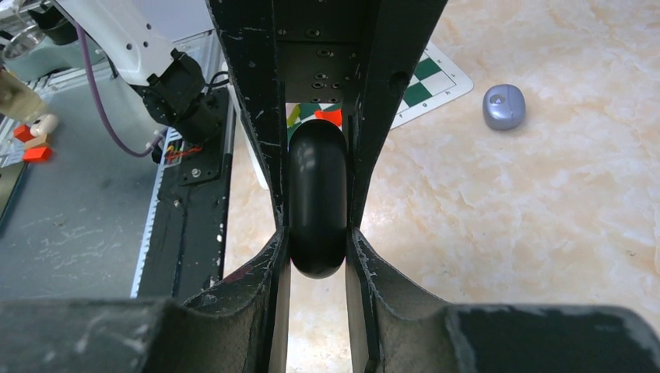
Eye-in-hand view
Give the range difference of pixel (38, 179) relative to pixel (196, 119).
1) 1.7 in
2) 2.7 in
3) 4.3 in
4) 1.1 in

3) 4.3 in

Give the range difference of pixel (34, 188) relative to pixel (145, 291).
1) 2.1 in
2) 12.2 in
3) 3.8 in
4) 6.8 in

4) 6.8 in

Give the range difference of pixel (433, 208) relative to pixel (355, 186).
1) 17.2 in
2) 10.0 in

2) 10.0 in

Find which of pixel (45, 185) and the small bluish-grey pebble-shaped shell at (503, 106) lies farther from the camera.
1) the small bluish-grey pebble-shaped shell at (503, 106)
2) pixel (45, 185)

2) pixel (45, 185)

Determine the distance from the small bluish-grey pebble-shaped shell at (503, 106) to pixel (34, 188).
1) 177.6 in
2) 31.0 in
3) 99.3 in
4) 55.5 in

2) 31.0 in

